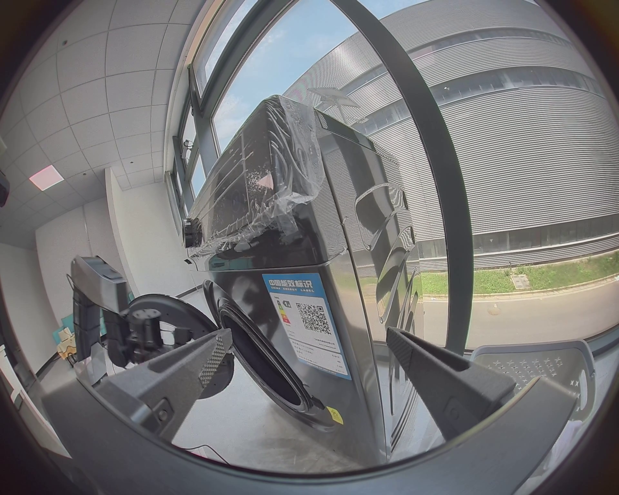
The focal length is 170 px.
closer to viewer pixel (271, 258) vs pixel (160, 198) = Pixel (271, 258).
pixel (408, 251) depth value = 30.0cm.
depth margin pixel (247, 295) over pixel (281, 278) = 6.3cm.
